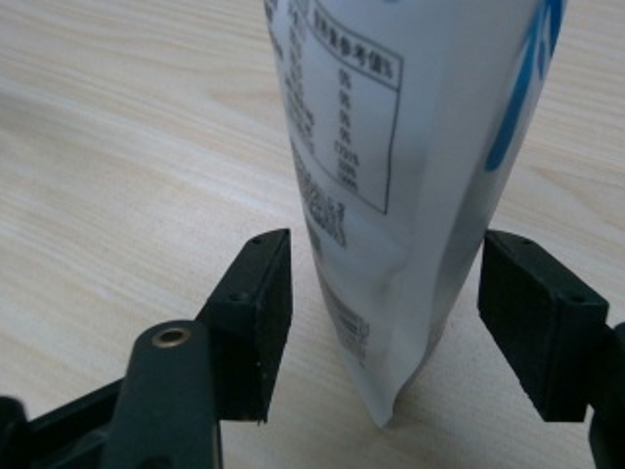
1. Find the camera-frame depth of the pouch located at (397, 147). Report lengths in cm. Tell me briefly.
The pouch located at (397, 147) sits 5.4 cm from the camera.
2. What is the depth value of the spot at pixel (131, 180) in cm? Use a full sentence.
The camera is separated from the spot at pixel (131, 180) by 19.0 cm.
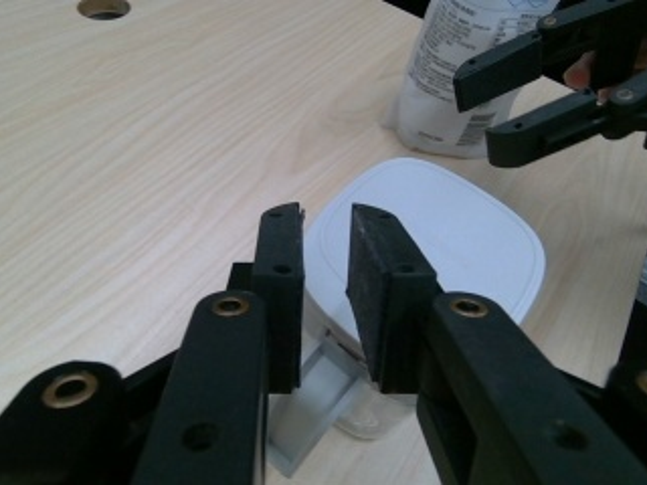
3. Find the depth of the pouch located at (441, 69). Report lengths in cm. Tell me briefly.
The pouch located at (441, 69) sits 30.5 cm from the camera.
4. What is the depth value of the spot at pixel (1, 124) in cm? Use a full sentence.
The camera is separated from the spot at pixel (1, 124) by 30.4 cm.
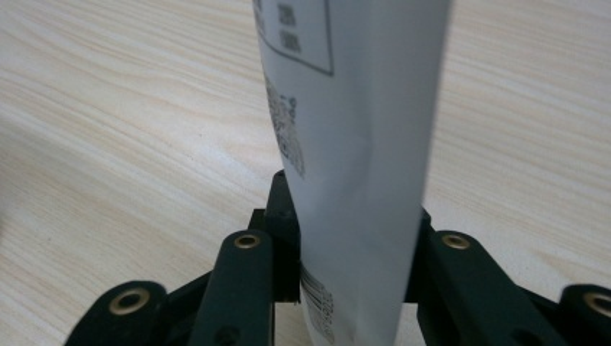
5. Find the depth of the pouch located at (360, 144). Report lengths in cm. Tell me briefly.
The pouch located at (360, 144) sits 4.9 cm from the camera.
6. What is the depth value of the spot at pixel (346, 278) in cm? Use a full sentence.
The camera is separated from the spot at pixel (346, 278) by 6.6 cm.
